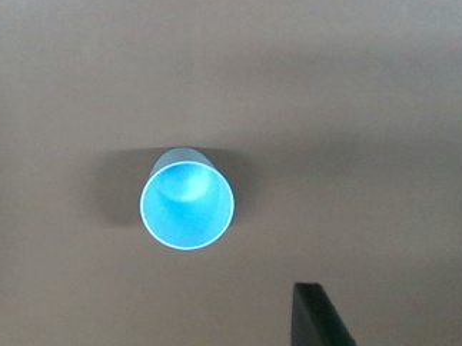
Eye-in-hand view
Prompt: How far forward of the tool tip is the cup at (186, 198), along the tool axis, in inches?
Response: The cup at (186, 198) is 14.2 in ahead.

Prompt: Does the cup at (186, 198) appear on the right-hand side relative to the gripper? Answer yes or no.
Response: Yes.

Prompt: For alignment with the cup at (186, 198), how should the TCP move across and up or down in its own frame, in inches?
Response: The gripper should go 1.2 in right and 2.3 in down.

